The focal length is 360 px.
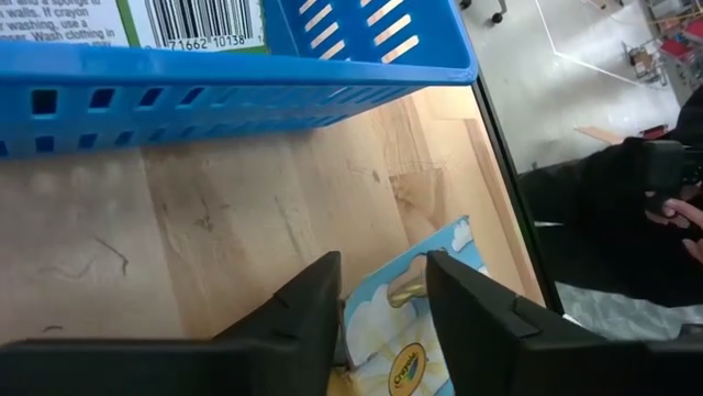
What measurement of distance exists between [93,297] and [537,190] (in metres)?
1.000

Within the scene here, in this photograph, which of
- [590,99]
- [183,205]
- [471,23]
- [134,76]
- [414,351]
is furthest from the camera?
[590,99]

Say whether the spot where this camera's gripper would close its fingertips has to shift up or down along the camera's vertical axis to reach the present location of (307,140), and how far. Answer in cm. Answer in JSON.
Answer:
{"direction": "up", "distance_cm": 4.1}

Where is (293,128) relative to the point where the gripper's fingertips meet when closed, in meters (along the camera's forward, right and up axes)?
(0.010, -0.031, 0.044)

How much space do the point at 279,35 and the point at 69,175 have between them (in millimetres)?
81

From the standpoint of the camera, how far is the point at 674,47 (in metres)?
3.847

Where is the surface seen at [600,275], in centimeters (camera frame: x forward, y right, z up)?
(78.6, 54.8, -16.5)

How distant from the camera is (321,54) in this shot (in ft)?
0.423

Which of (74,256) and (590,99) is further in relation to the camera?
(590,99)

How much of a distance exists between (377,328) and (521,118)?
7.620 feet

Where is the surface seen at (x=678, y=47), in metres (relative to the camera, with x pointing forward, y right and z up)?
(3.833, 3.517, 1.668)

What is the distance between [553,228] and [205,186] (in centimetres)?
96.5

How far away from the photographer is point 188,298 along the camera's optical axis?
91 millimetres

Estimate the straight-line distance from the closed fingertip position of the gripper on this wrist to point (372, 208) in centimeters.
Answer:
3.4

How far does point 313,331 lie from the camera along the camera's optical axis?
6.4cm

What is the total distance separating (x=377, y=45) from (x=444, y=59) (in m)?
0.025

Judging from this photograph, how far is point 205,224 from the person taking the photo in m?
0.099

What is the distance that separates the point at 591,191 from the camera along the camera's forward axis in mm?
787

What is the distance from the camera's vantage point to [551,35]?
2700 millimetres

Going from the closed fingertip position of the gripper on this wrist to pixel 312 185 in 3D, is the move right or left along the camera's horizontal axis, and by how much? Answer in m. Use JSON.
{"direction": "left", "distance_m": 0.025}

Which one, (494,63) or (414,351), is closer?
(414,351)

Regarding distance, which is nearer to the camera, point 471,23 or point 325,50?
point 325,50

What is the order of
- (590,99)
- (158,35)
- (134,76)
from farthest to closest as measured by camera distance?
1. (590,99)
2. (158,35)
3. (134,76)

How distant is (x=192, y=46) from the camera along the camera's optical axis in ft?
0.265

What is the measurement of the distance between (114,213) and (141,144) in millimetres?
19

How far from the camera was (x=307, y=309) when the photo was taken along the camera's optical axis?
68mm

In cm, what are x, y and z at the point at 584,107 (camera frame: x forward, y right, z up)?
(291.6, 190.5, 77.9)
